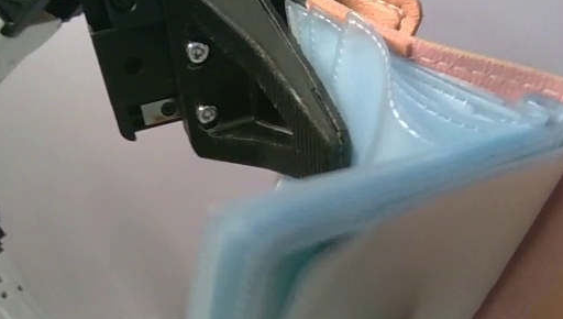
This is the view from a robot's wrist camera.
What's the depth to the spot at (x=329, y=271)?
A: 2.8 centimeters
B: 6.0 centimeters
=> B
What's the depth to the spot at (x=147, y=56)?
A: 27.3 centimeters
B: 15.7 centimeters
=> B
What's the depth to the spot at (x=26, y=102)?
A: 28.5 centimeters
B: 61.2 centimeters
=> B
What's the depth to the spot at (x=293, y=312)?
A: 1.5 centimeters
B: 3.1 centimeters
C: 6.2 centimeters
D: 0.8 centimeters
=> C
